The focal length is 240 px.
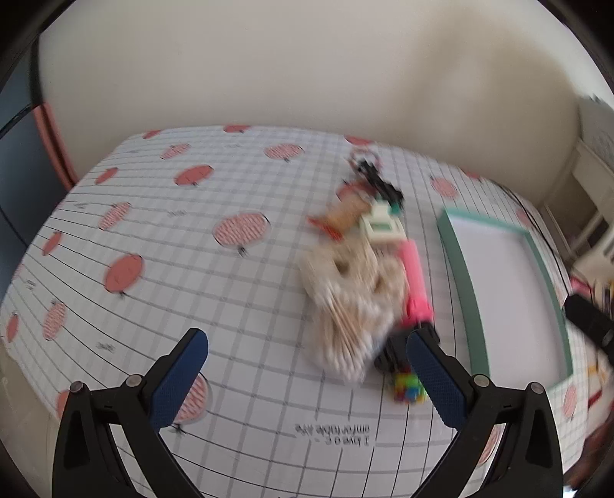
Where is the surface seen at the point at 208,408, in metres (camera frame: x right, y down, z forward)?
(-0.089, 0.134, 0.173)

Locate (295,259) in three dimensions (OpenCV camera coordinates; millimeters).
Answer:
(-12, -4, 273)

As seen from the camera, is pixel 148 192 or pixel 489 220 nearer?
pixel 489 220

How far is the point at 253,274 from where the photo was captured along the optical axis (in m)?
0.259

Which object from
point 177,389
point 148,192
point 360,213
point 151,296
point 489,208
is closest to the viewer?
point 177,389

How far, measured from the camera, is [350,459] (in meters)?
0.152

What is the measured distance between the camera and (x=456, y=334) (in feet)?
0.731

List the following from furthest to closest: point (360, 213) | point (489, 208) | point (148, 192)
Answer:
point (489, 208), point (148, 192), point (360, 213)

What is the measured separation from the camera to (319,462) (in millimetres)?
150

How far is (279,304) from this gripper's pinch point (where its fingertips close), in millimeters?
113

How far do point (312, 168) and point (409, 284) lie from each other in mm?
261

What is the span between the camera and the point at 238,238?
288 mm

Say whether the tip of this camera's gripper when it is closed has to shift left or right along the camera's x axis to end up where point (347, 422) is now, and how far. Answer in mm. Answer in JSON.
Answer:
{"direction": "right", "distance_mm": 37}

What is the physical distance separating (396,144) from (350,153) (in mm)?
163

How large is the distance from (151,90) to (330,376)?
852 mm

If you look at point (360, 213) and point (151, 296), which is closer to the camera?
point (151, 296)

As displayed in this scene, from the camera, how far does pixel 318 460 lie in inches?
5.97

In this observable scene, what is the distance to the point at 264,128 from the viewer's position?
0.481 metres

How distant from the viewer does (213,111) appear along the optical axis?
1.678 ft

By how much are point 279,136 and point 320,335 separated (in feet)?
1.418

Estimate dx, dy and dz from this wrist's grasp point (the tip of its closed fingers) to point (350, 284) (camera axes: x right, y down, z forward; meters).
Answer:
(0.043, -0.014, 0.087)

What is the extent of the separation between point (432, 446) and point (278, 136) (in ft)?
1.889

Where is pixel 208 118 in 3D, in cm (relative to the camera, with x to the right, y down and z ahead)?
(-27.5, -41.0, 53.0)

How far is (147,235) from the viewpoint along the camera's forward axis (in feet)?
0.938

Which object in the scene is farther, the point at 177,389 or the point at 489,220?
the point at 489,220

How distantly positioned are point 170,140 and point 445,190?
644mm

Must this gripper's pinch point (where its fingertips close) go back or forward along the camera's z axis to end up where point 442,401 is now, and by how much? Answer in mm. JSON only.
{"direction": "back", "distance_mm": 65}
